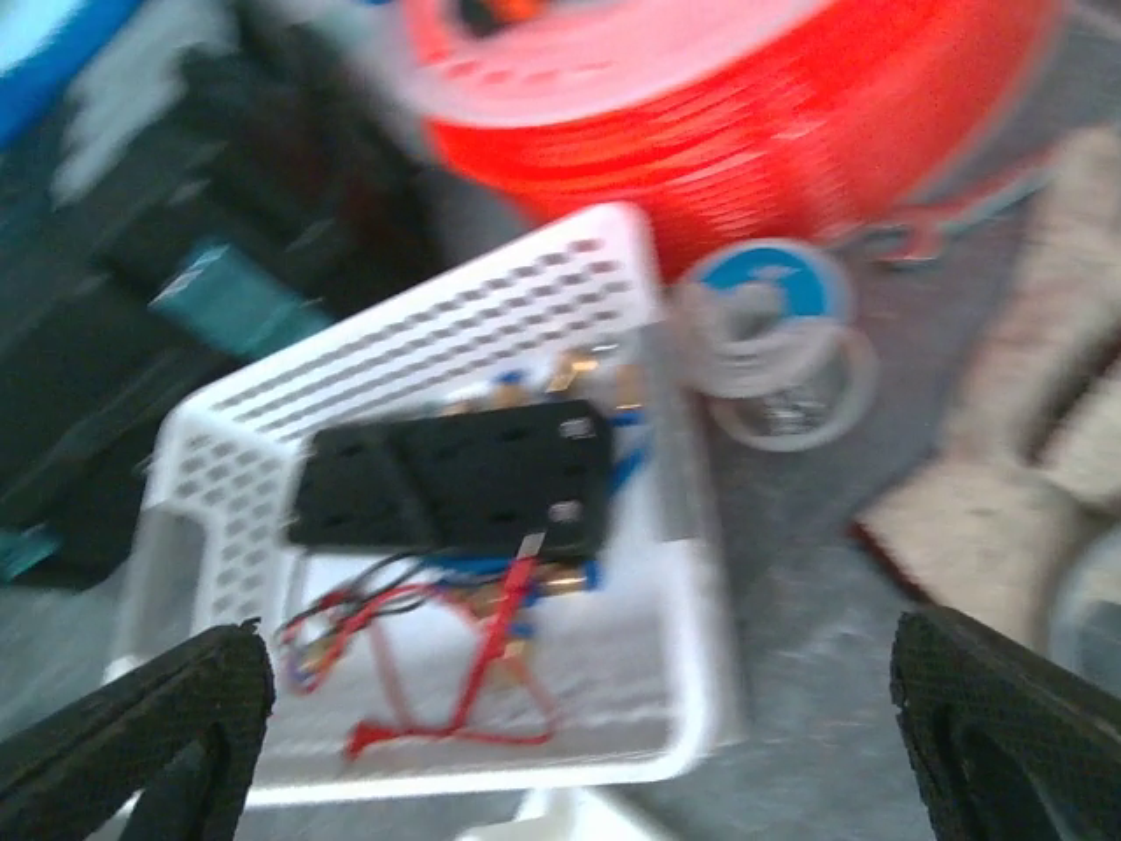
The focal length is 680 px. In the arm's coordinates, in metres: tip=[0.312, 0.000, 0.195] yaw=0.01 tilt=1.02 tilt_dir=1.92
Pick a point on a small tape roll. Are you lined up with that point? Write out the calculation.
Small tape roll: at (771, 333)
Where the gripper would land if lowered vertically: (820, 714)
Offset right in the image ~ 0.014 m, after correcting for the viewing angle (in raw pixels, the point is left of the landing spot)
Offset up in the image ~ 0.121 m
Image right, in the arm's axes = (cos(yaw), sin(yaw)) = (cos(0.01), sin(0.01)) = (1.000, 0.010)
Image up, in the arm's axes = (-sin(yaw), cos(yaw)) = (-0.010, 1.000)
Move = offset right * image right + offset up * image up = 0.014 * (1.000, 0.010) + 0.121 * (-0.010, 1.000) = (0.013, 0.121) m
Target = tip + move = (0.312, 0.000) + (0.013, 0.121) = (0.325, 0.121) m
Distance to move = sqrt(0.013**2 + 0.121**2) = 0.122 m
Lined up (within 0.02 m)? 0.122 >= 0.02, so no
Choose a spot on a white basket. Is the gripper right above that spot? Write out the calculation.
White basket: at (440, 307)
Where the gripper would land if lowered vertically: (820, 714)
Offset right in the image ~ -0.131 m
Offset up in the image ~ 0.176 m
Image right, in the arm's axes = (cos(yaw), sin(yaw)) = (cos(0.01), sin(0.01)) = (1.000, 0.010)
Image up, in the arm's axes = (-sin(yaw), cos(yaw)) = (-0.010, 1.000)
Move = offset right * image right + offset up * image up = -0.131 * (1.000, 0.010) + 0.176 * (-0.010, 1.000) = (-0.133, 0.175) m
Target = tip + move = (0.312, 0.000) + (-0.133, 0.175) = (0.179, 0.175) m
Distance to move = sqrt((-0.133)**2 + 0.175**2) = 0.220 m
Lined up (within 0.02 m)? 0.220 >= 0.02, so no
